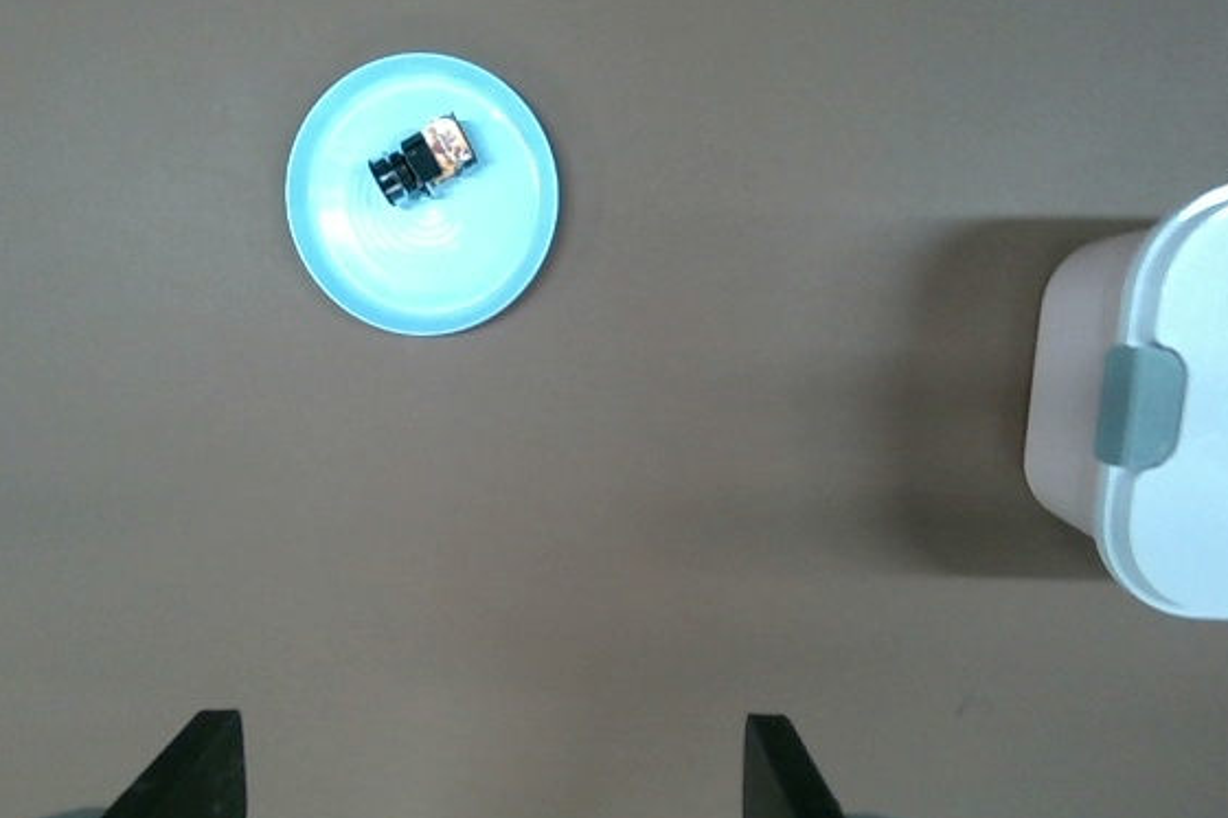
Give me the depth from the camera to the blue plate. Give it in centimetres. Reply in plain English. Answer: Around 59.1 centimeters.
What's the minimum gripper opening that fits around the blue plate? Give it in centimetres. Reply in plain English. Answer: Approximately 18.4 centimeters.
